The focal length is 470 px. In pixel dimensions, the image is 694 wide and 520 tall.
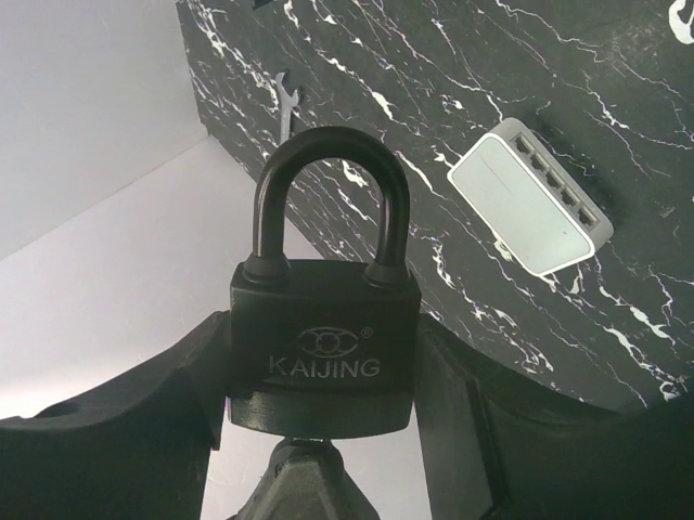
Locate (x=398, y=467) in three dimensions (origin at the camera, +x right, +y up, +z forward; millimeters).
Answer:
(78, -315, 710)

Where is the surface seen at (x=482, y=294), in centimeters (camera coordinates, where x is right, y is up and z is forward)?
(13.3, -3.4, 46.7)

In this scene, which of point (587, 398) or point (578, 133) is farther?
point (587, 398)

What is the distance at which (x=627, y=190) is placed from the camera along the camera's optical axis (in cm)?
28.0

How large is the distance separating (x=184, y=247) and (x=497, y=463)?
0.787m

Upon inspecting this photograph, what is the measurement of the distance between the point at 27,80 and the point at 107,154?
0.191 meters

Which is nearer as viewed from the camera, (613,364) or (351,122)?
(613,364)

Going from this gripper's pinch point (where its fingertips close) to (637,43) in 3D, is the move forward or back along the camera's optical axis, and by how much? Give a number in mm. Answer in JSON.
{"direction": "forward", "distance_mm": 81}

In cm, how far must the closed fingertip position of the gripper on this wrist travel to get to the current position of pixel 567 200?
22.5

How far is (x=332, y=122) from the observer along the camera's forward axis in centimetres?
49.0

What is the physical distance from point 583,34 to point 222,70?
0.493 meters

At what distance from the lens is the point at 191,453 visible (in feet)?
0.310

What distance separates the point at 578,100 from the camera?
0.270 metres

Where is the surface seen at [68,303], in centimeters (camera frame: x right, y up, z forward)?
(-44.4, -7.0, 73.1)

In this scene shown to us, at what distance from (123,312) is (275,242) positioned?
0.705 m

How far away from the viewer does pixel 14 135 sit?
0.600m

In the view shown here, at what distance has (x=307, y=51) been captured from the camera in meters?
0.444

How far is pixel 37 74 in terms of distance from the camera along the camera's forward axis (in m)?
0.558

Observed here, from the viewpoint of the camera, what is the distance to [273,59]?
0.501m

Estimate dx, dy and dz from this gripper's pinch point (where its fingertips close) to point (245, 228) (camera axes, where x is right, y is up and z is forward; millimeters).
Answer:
(-167, 76, 679)

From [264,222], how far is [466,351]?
2.41 inches

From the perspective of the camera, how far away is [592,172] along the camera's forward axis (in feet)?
0.954

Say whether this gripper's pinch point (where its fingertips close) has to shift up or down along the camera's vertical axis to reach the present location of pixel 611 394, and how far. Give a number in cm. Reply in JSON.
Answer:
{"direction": "down", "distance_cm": 9.7}

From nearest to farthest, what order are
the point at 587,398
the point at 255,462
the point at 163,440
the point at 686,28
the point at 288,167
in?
the point at 163,440
the point at 288,167
the point at 686,28
the point at 587,398
the point at 255,462

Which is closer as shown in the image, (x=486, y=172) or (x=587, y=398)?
(x=486, y=172)

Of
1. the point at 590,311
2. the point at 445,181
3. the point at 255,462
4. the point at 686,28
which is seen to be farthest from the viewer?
the point at 255,462
